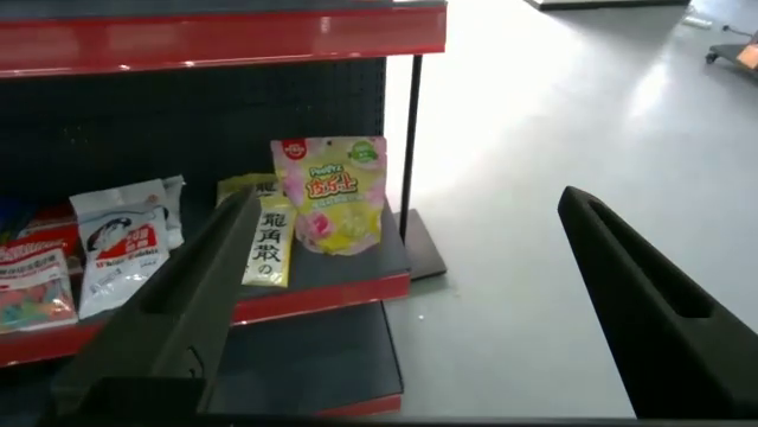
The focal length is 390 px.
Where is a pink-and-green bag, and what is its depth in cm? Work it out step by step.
Pixel: (329, 189)
Endpoints: (286, 196), (384, 196)
Size in the image = 384 − 286 = 98 px
Real size ≈ 15.6 cm
Depth = focal length × real size ÷ size in the image = 390 × 15.6 ÷ 98 = 62.1 cm
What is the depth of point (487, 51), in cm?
232.5
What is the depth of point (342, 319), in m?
1.058
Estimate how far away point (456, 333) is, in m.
1.148
